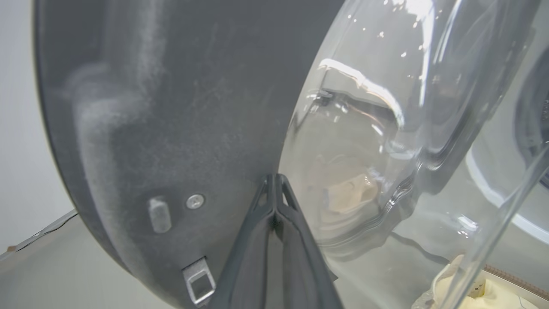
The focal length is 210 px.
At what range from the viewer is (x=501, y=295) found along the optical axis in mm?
359

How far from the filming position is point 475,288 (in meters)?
0.378

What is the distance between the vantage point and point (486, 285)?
14.85 inches
